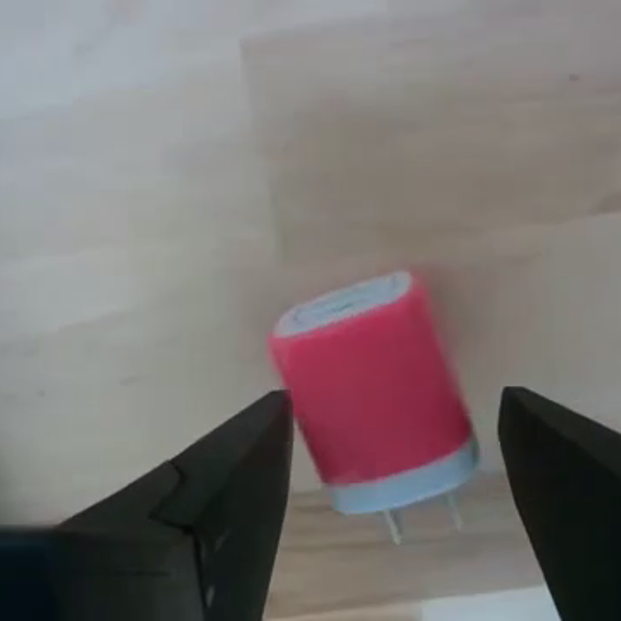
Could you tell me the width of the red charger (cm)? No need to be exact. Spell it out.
three centimetres

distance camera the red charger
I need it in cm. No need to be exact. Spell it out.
ten centimetres

